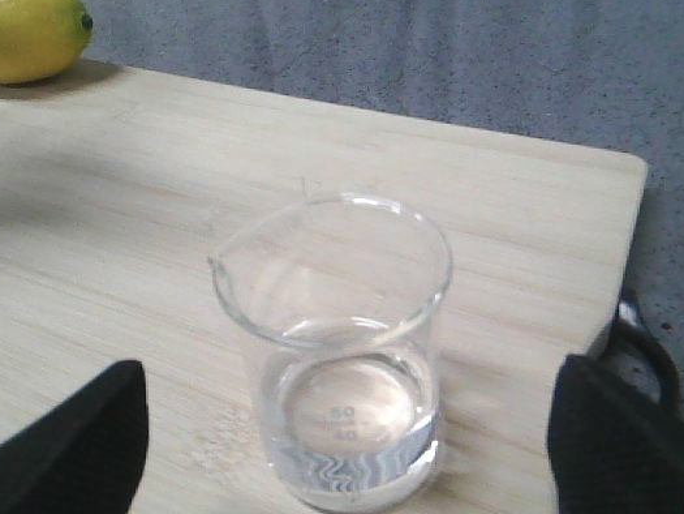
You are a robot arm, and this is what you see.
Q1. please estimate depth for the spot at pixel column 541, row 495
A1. about 0.15m

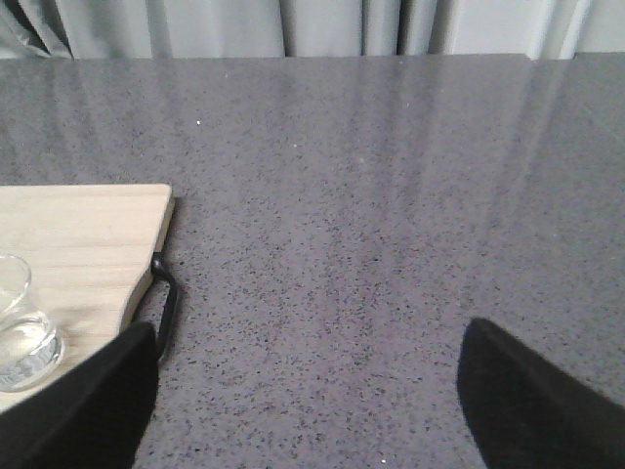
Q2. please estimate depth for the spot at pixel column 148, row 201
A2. about 0.39m

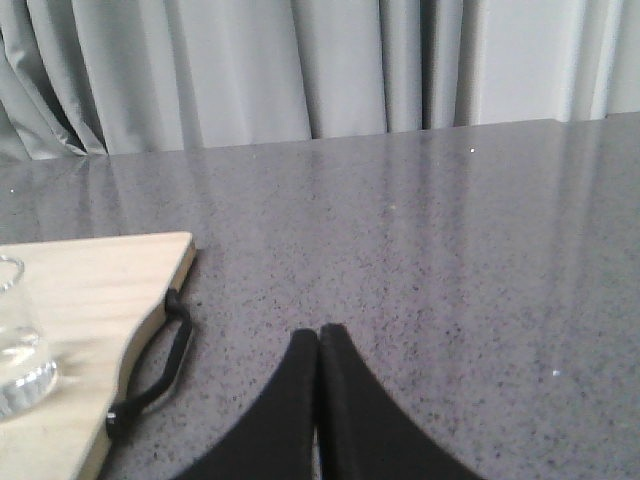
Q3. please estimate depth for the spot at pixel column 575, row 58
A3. about 0.67m

